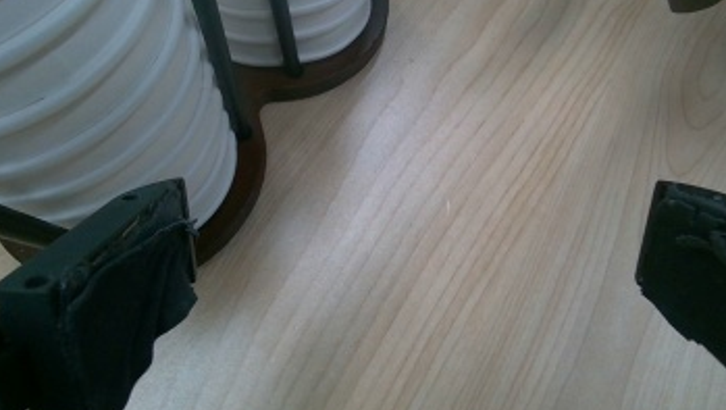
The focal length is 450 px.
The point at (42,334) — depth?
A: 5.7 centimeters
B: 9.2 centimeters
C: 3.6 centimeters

A

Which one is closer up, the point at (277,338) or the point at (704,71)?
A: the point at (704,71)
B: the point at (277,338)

B

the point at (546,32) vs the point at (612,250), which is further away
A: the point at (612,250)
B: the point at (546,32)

B

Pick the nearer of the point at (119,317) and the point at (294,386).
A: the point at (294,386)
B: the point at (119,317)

B

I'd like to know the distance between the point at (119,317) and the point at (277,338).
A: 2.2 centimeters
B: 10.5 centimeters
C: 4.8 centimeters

B

